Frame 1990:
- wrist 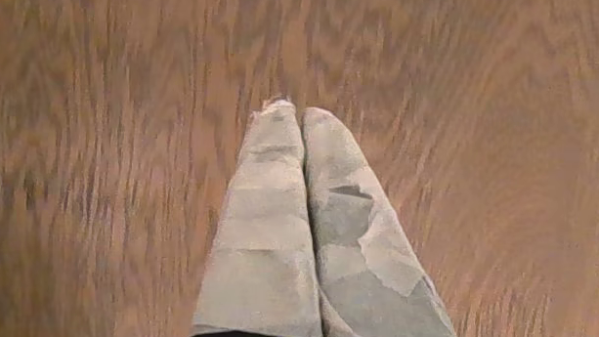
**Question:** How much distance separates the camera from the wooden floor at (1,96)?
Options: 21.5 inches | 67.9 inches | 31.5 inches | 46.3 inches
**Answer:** 21.5 inches

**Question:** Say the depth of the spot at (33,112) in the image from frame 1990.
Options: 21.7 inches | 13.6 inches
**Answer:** 21.7 inches

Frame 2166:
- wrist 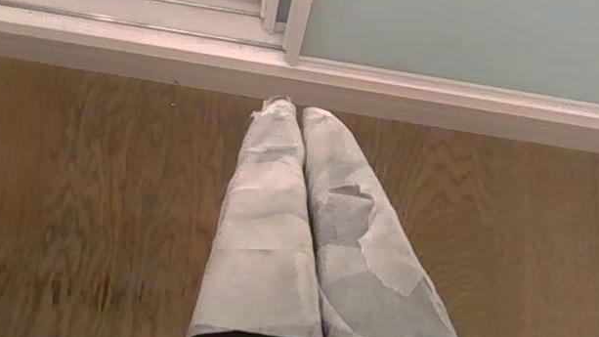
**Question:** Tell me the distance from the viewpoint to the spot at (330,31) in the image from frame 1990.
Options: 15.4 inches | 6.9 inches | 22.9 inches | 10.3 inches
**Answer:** 22.9 inches

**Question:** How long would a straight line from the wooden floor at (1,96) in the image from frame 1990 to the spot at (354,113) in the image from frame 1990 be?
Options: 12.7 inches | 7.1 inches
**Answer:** 12.7 inches

